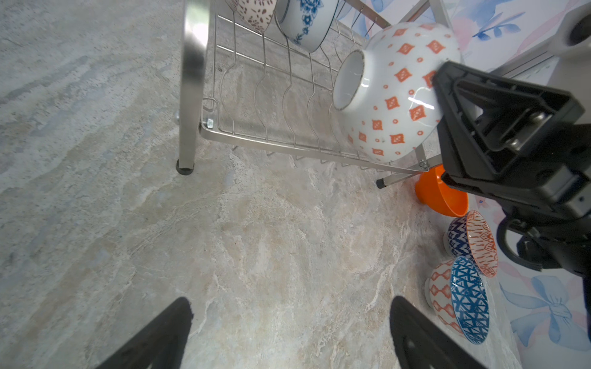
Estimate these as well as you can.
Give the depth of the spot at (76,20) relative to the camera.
Roughly 19.1 centimeters.
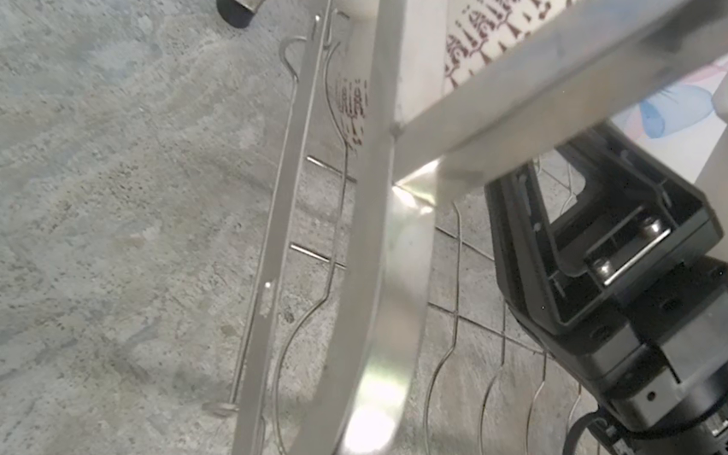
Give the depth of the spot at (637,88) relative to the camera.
Roughly 8.2 centimeters.
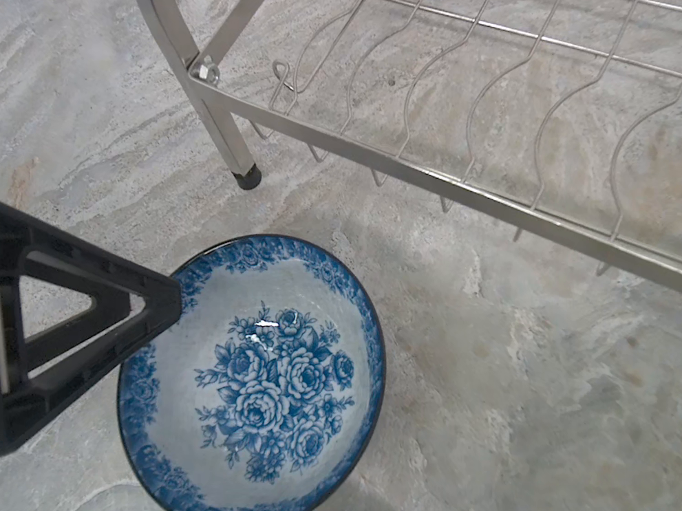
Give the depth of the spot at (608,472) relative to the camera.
Roughly 19.9 centimeters.
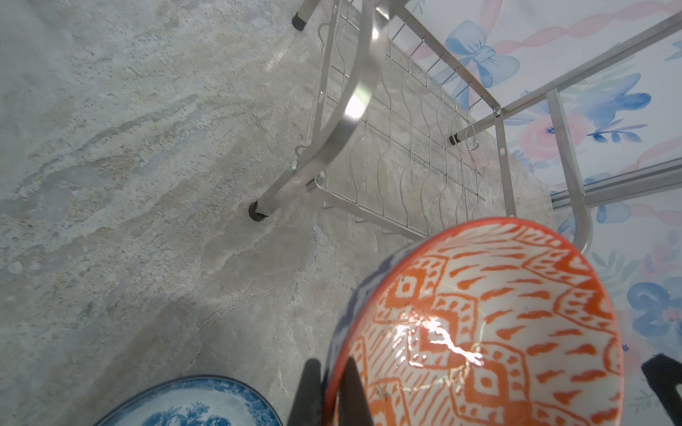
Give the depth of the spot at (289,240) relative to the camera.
Roughly 25.7 centimeters.
